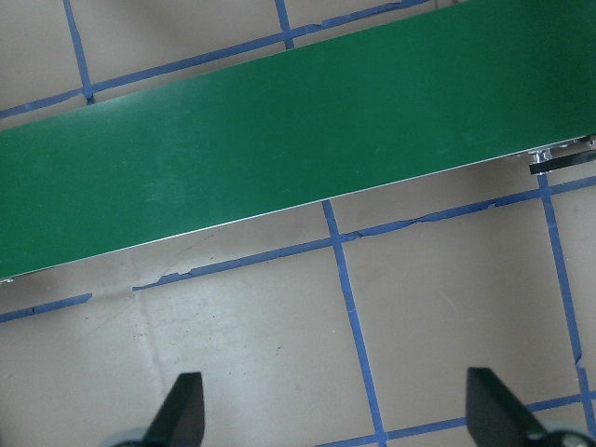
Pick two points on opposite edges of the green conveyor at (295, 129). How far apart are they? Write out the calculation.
True size ≈ 14.7 cm
Endpoints: (277, 55), (313, 200)
Apparent size = √((313 − 277)² + (200 − 55)²) = 149 px
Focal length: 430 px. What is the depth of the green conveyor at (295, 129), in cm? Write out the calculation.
Depth = focal length × true size / apparent size = 430 × 14.7 / 149 = 42.4 cm
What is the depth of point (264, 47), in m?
0.492
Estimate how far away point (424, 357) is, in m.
0.503
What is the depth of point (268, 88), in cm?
42.4
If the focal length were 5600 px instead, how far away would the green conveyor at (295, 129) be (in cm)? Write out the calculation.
Depth = focal length × true size / apparent size = 5600 × 14.7 / 149 = 552.5 cm
